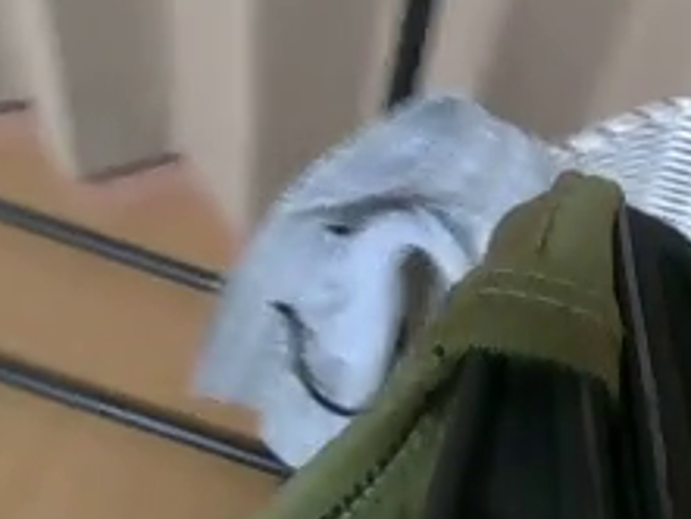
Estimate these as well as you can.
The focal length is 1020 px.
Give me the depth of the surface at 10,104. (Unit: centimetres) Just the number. 107.6
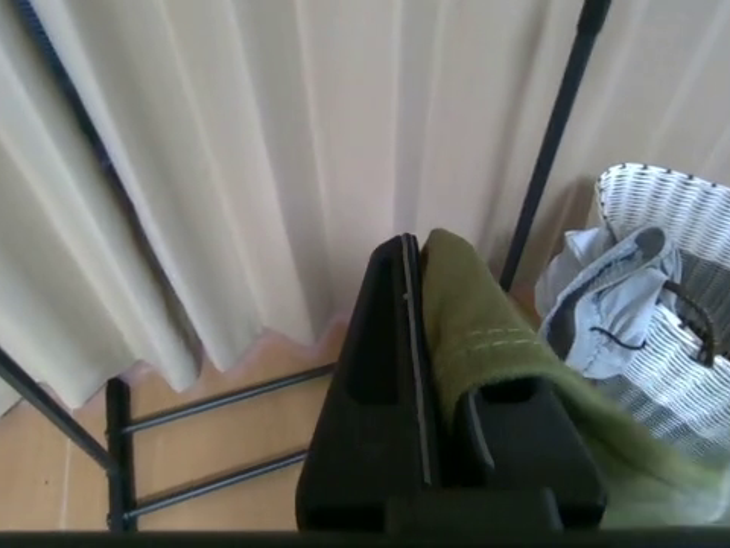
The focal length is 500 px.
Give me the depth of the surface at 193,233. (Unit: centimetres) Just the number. 83.1
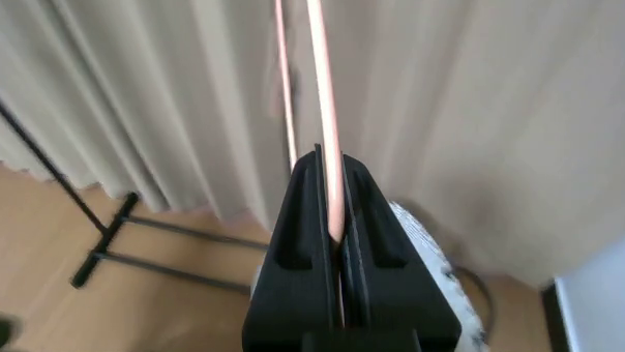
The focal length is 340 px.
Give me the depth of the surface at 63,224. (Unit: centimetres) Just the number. 123.8
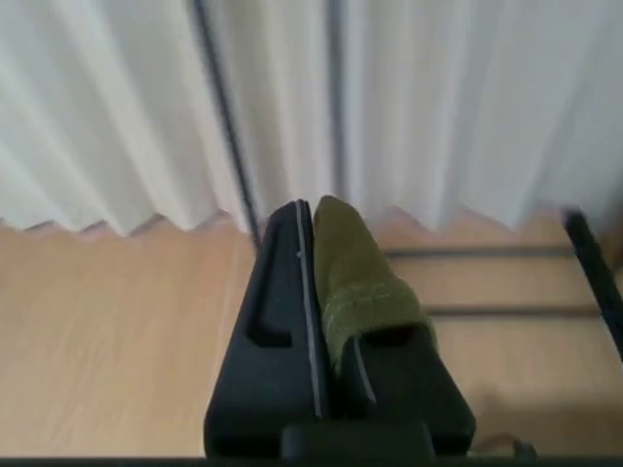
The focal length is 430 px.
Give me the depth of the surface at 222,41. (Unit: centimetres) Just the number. 76.3
